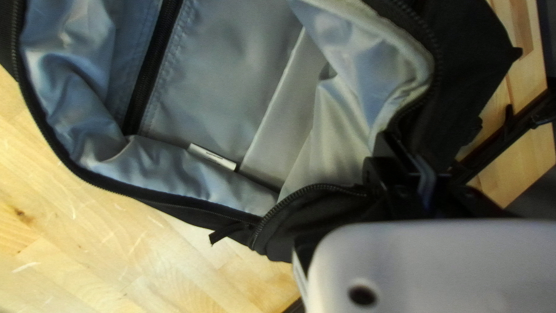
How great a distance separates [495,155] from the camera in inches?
17.33

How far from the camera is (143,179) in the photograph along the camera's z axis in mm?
240

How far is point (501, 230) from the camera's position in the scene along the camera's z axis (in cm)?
8.7

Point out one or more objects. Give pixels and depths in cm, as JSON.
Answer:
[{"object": "unzipped backpack", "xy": [220, 75], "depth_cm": 27.3}]

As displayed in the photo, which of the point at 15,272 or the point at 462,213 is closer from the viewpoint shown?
the point at 462,213

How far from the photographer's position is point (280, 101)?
0.30 m

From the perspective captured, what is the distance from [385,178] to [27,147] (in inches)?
10.80

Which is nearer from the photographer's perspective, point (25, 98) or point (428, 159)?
point (428, 159)

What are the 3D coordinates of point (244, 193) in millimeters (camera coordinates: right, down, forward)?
(-32, 35, 295)

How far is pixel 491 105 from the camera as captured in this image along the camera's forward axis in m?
0.43

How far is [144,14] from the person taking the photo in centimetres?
23.4

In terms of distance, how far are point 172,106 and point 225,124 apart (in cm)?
4.9

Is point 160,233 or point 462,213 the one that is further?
point 160,233

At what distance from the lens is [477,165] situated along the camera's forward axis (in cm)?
43.7

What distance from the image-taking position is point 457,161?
44.0 cm

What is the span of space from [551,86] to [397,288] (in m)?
0.56

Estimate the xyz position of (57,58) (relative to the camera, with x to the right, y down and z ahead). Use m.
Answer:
(-0.141, -0.063, 0.194)

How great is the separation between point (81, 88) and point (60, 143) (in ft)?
0.13
